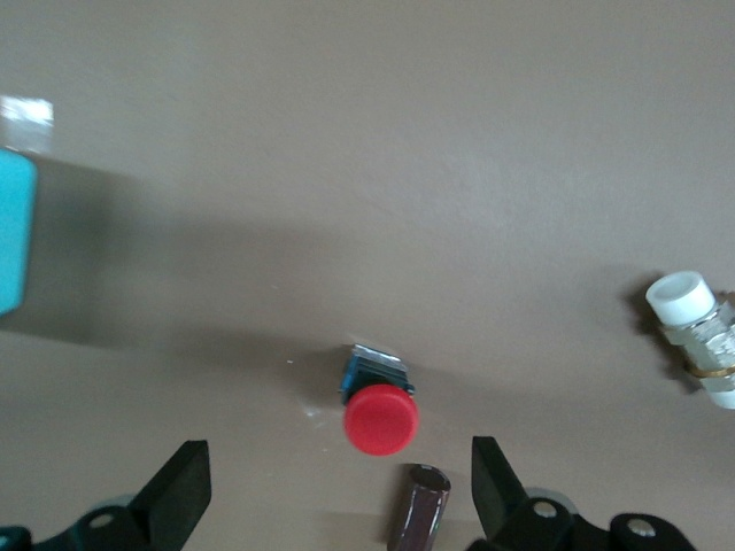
With pixel x increasing to the right, is the cyan box @ [10, 230]'s x-coordinate minus the image centre's x negative or positive?
Answer:
negative
If you scatter-plot the objects' pixel coordinates on matplotlib's default y-up axes without inverting them, which of the red cap @ [379, 420] or the cylinder @ [418, 522] is plotted lower?
Answer:
the red cap
